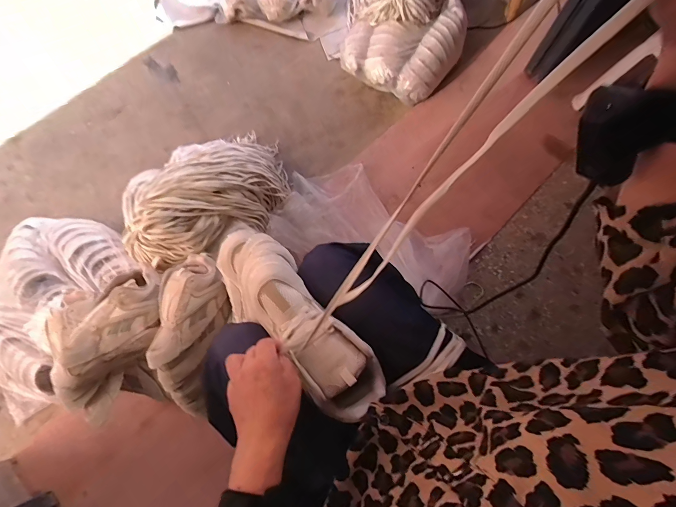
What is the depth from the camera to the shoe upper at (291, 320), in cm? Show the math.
Opposite edges: (220, 242), (378, 400)
True size across the line of sight: about 32.0 cm
Size in the image = sqrt((378 - 220)^2 + (400 - 242)^2) = 223 px
Focal length: about 330 px
Depth = focal length * true size / size in the image = 330 * 32.0 / 223 = 47.4 cm
